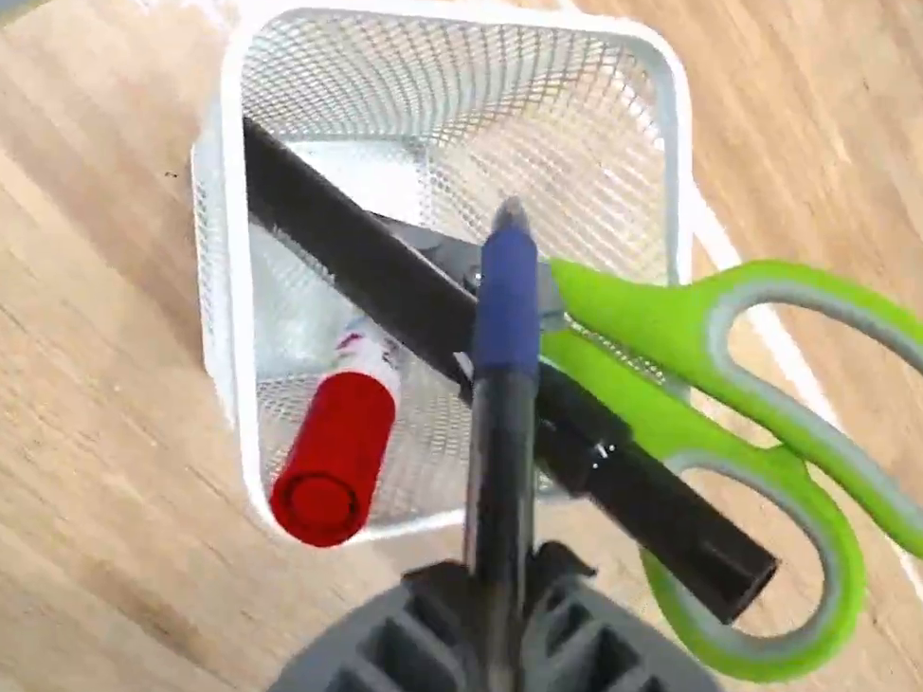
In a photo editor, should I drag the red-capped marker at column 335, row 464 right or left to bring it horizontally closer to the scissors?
right

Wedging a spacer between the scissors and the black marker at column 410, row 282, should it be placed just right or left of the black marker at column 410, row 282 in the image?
right

